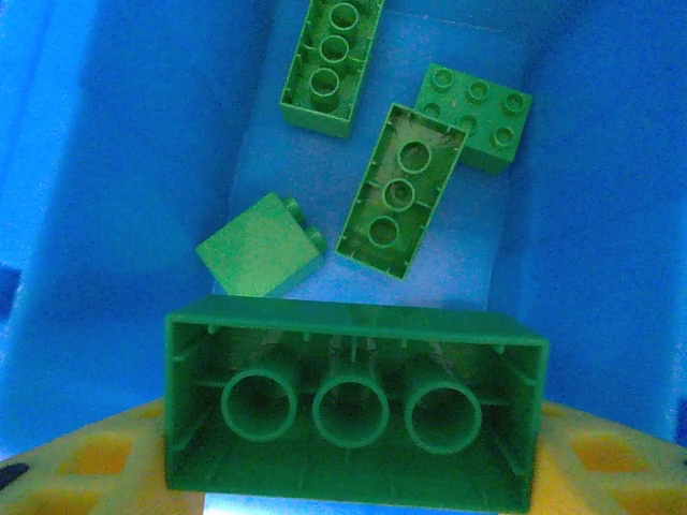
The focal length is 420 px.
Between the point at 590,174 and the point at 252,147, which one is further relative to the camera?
the point at 252,147

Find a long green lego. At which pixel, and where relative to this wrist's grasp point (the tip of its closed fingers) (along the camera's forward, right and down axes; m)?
(354, 412), offset (-0.014, 0.000, -0.006)

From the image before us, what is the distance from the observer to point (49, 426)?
9.9 centimetres

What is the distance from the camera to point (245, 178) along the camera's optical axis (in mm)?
198

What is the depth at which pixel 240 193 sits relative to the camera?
0.20 metres

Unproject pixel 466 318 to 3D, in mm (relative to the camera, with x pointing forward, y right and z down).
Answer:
(79, 23, 11)

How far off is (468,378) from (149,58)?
0.11 m

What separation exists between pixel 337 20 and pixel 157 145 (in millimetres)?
112

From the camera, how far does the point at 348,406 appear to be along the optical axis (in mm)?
81

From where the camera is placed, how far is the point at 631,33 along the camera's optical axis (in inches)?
4.77

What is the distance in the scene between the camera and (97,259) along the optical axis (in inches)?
4.15

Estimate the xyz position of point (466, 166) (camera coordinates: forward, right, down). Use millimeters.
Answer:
(198, 57, -45)

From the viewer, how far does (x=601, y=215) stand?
0.392ft

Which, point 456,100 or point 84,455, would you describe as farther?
point 456,100

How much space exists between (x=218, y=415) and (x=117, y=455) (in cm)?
2.1

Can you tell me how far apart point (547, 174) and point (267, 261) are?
0.368 feet

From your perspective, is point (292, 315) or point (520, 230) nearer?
point (292, 315)

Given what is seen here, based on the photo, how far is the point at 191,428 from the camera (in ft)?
0.26
